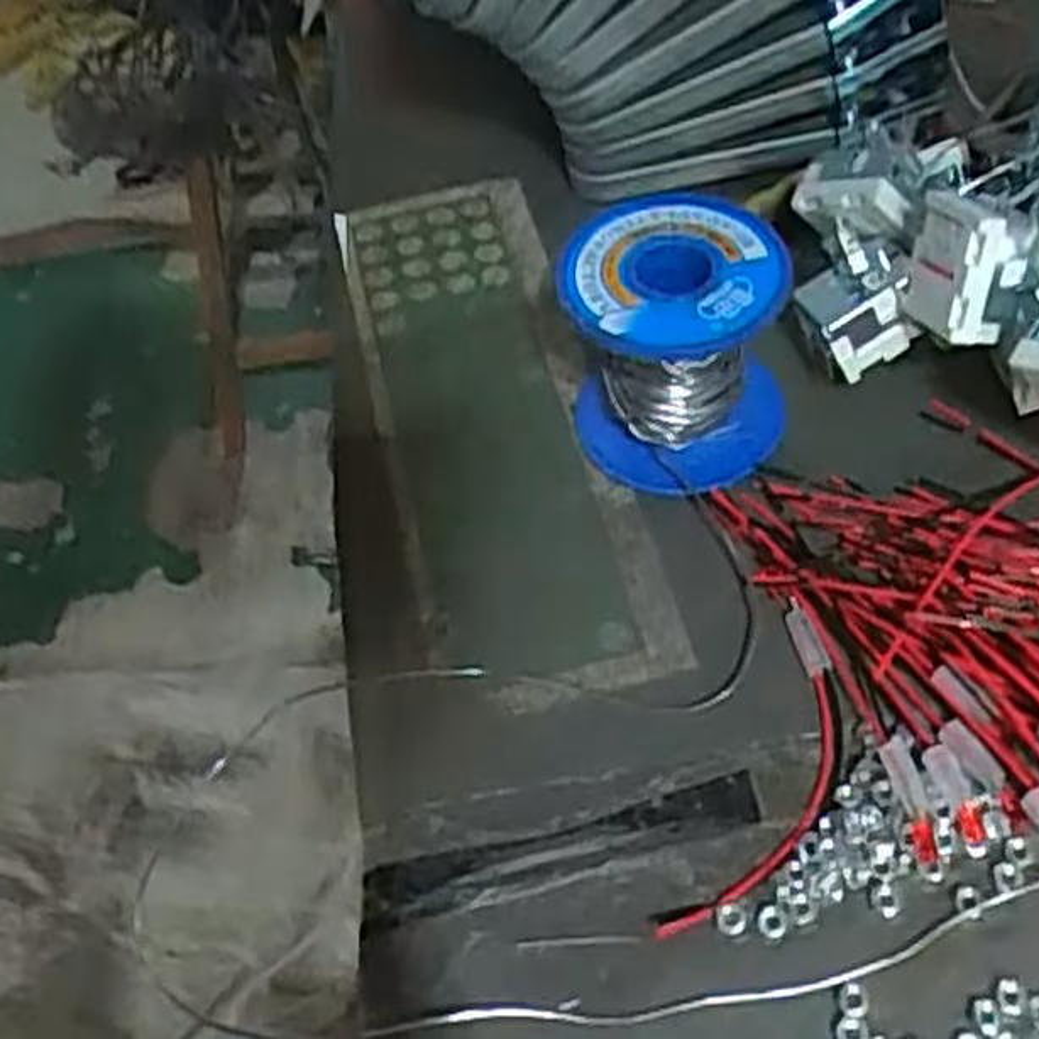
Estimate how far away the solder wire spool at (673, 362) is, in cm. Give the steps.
Opposite edges: (673, 192), (673, 496)
True size ~ 8.8 cm
Size in the image = 496 - 192 = 304 px
Focal length ~ 1200 px
Distance from the camera = focal length * true size / size in the image = 1200 * 8.8 / 304 = 34.7 cm
